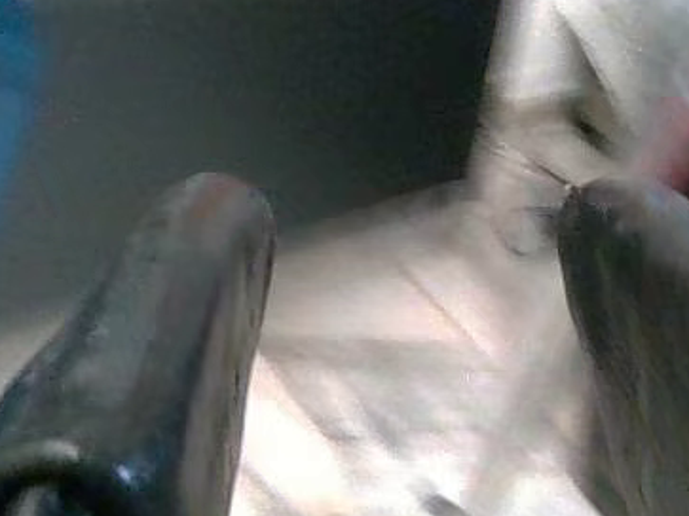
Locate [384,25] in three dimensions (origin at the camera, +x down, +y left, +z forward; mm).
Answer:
(-259, -45, 872)

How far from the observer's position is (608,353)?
0.272 feet

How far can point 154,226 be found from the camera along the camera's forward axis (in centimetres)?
7.9

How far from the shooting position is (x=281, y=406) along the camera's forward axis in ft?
3.808

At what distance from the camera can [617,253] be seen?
80mm

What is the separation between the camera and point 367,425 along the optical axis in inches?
44.80

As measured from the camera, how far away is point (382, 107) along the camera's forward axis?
3.058 feet

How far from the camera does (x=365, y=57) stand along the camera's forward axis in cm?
88.3

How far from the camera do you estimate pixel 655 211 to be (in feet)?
0.257

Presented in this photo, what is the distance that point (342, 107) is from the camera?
0.907 metres
